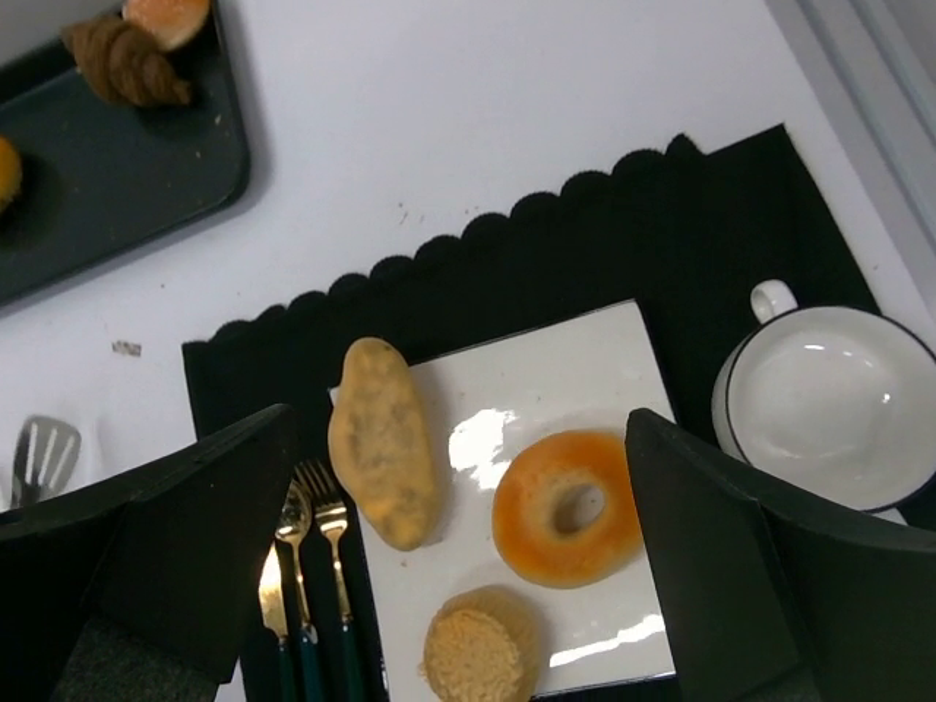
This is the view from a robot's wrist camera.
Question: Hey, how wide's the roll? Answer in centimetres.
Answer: 6.0

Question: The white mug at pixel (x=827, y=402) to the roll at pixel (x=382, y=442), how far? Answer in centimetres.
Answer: 25.7

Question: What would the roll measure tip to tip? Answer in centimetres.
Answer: 12.9

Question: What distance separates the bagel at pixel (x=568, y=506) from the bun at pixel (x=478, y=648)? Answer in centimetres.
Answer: 9.0

